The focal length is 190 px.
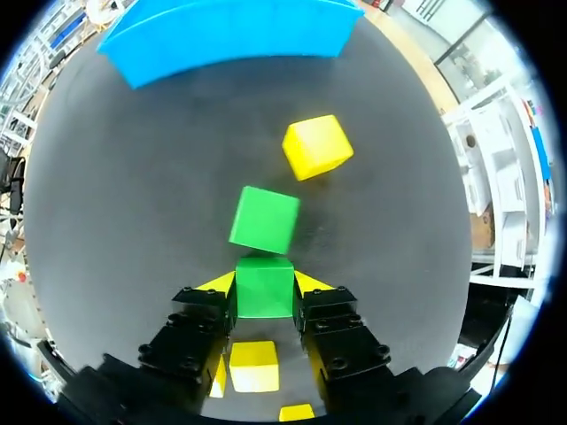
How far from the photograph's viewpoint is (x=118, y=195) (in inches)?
4.40

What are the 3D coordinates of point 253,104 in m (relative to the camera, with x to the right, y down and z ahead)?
(-0.014, -0.077, 0.126)

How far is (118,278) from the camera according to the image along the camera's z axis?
0.343 ft

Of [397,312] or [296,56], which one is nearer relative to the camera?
[397,312]

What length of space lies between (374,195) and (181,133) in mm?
150

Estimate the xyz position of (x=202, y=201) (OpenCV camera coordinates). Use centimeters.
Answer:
(-4.5, -0.3, 11.6)

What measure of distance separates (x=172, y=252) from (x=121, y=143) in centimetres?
10.5

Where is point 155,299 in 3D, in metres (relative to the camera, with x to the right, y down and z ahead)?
(-0.086, 0.069, 0.106)

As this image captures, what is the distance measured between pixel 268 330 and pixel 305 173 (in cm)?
10.8

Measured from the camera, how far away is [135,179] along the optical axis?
11.4 cm

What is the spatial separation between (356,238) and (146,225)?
149mm

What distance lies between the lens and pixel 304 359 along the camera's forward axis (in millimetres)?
108

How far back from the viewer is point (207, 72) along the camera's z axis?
127 mm

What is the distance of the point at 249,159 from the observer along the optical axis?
0.397 ft

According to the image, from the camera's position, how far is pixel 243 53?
128 mm

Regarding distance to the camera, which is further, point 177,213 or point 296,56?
point 296,56

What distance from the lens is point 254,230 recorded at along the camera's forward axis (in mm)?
90

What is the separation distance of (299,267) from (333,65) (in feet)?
0.603

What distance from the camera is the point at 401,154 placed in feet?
0.427

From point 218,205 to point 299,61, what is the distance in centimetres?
14.9
